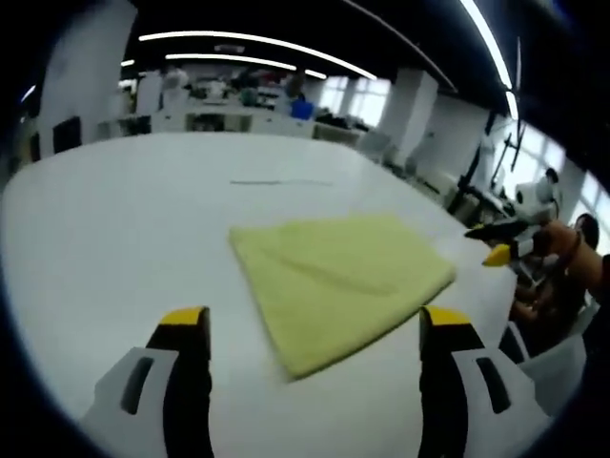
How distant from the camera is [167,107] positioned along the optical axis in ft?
4.472

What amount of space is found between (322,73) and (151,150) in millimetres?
6836

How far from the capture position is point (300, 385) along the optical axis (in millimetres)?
144

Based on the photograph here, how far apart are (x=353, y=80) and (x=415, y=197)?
6.379 metres

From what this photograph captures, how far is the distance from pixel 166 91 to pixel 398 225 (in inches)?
88.65

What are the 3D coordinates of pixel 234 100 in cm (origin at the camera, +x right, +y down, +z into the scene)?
(-212.9, -339.0, 446.0)

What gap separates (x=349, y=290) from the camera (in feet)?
0.844

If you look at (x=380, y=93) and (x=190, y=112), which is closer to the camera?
(x=190, y=112)

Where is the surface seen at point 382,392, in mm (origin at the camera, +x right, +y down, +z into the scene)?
(70, 169, 144)

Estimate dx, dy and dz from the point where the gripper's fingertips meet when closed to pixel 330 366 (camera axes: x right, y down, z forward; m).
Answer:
(0.019, 0.090, 0.041)

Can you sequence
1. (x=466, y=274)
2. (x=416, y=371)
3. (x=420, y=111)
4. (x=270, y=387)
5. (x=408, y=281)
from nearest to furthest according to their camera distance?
(x=270, y=387), (x=416, y=371), (x=408, y=281), (x=466, y=274), (x=420, y=111)

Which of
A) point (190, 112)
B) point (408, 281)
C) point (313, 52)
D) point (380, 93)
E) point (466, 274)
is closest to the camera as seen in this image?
point (408, 281)

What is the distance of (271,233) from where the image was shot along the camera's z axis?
31.6cm

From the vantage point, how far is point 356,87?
509.3 centimetres

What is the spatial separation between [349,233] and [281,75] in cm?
668.2

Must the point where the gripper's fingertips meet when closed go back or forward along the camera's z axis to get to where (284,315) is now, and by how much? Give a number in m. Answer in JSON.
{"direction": "forward", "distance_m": 0.080}

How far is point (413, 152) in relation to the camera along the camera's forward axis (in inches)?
152.35

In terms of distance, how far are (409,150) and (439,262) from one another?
4.243 meters

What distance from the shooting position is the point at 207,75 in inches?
161.22

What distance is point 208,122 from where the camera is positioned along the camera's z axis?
11.627 feet

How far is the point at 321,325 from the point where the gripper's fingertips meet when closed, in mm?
101

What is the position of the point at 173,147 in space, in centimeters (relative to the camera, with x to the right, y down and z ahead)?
(-52.0, -29.1, 58.4)

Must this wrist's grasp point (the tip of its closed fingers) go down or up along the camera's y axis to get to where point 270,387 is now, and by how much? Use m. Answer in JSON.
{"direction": "down", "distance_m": 0.094}

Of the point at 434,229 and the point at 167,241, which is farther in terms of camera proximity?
the point at 434,229

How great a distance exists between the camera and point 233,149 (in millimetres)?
658

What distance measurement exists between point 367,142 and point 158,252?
2.598 metres

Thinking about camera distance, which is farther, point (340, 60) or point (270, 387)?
point (340, 60)
